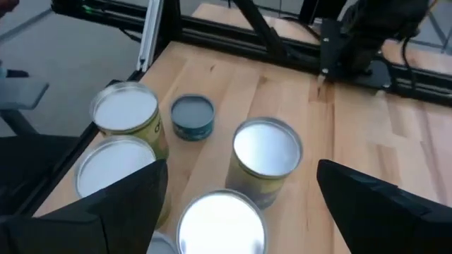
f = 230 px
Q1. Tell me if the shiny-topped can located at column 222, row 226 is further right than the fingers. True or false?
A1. False

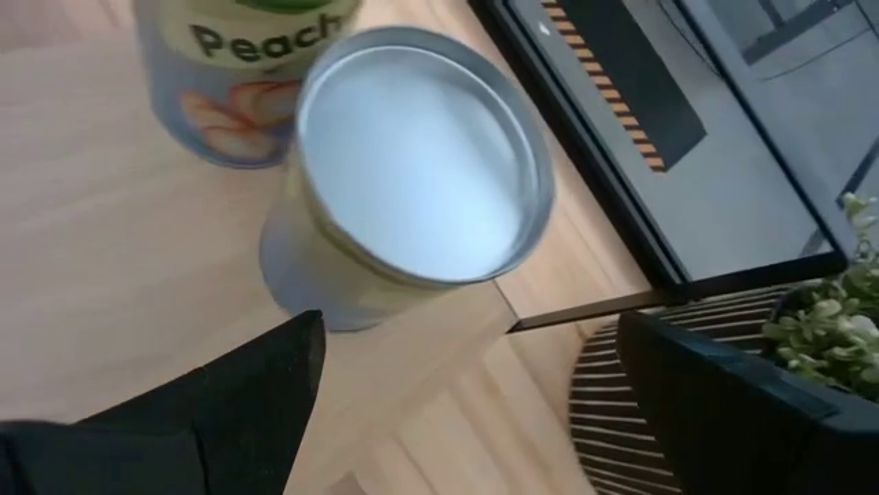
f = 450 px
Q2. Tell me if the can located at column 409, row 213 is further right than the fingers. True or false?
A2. False

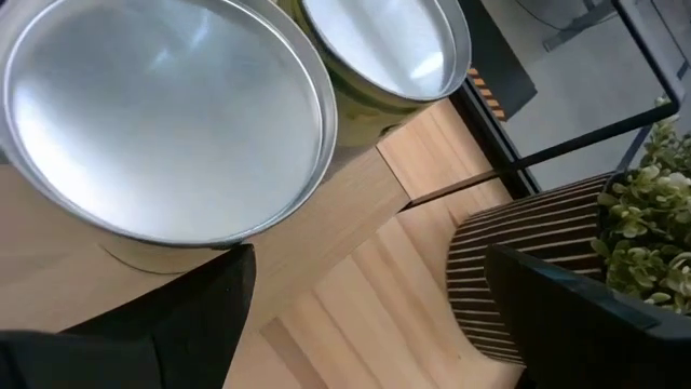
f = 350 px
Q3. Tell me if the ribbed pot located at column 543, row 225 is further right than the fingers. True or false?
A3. True

